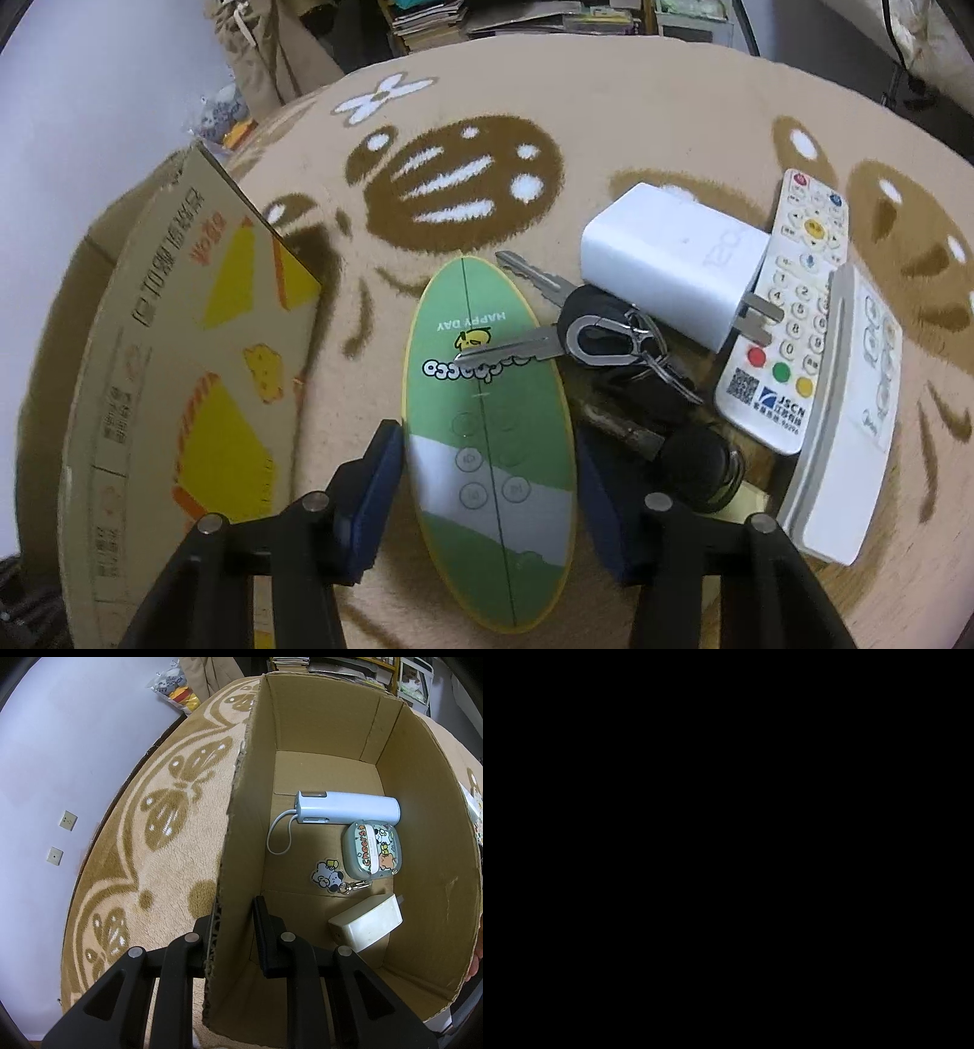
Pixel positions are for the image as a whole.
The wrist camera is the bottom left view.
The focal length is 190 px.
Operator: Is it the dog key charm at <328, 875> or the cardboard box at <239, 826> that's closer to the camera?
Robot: cardboard box
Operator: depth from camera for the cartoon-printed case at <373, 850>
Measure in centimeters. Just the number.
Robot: 12.4
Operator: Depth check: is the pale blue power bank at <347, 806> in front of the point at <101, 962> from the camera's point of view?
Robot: yes
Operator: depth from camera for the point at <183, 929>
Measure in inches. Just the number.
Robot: 6.8
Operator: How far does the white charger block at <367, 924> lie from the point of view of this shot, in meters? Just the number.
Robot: 0.096
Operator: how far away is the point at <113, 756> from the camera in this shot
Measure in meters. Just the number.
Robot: 0.727
